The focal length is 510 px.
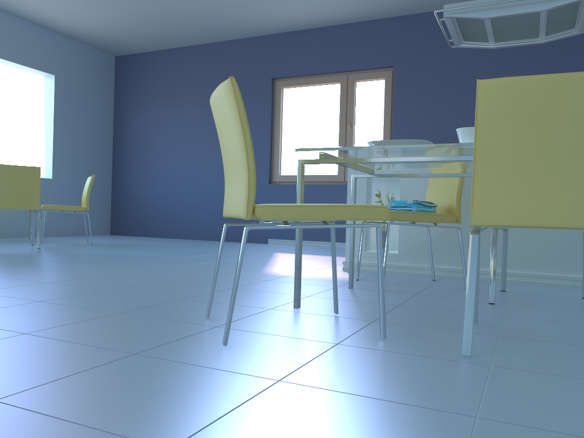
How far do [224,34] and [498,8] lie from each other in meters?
3.87

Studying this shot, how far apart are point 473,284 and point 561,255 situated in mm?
1783

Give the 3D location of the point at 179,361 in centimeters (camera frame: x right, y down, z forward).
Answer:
(-26, 33, 116)

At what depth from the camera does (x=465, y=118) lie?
16.7 feet

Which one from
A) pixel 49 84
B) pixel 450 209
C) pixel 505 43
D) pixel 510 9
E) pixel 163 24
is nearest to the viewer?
pixel 450 209

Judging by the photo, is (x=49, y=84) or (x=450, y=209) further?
(x=49, y=84)

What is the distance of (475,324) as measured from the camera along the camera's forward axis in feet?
5.55

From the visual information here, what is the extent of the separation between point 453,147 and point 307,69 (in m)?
4.46

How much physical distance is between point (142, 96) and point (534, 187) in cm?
639

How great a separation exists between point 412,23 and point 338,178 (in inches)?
71.2

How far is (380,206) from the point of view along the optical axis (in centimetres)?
141

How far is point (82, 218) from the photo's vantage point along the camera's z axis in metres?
6.63

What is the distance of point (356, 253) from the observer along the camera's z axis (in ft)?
10.7

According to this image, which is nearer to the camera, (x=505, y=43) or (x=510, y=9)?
(x=510, y=9)

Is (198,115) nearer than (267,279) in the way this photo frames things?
No

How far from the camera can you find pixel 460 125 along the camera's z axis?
510 cm

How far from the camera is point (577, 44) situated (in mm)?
4663

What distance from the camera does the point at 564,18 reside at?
306 cm

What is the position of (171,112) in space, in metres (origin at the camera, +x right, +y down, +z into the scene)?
(-1.58, -1.40, 6.64)

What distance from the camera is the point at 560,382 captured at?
3.59ft

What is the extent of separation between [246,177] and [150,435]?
2.33ft

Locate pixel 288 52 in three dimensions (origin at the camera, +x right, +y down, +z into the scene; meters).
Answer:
(-0.04, -1.95, 5.93)

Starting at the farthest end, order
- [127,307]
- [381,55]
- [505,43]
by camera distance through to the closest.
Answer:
[381,55], [505,43], [127,307]
